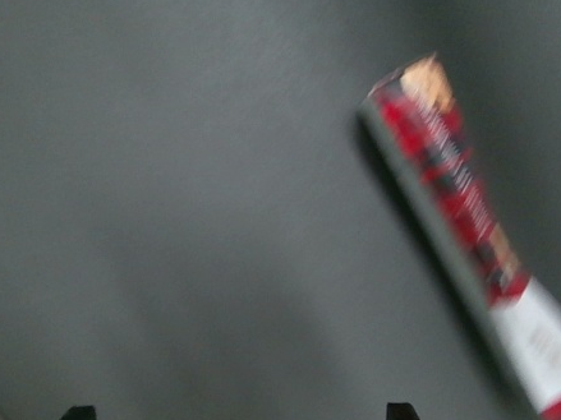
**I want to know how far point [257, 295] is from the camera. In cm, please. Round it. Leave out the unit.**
36

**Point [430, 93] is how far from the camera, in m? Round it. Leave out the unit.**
0.34

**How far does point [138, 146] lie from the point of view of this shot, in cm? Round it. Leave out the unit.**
36

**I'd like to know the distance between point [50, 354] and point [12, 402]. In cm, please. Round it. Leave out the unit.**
5

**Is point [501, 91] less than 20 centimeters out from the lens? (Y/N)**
N

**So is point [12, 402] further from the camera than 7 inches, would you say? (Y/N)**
Y

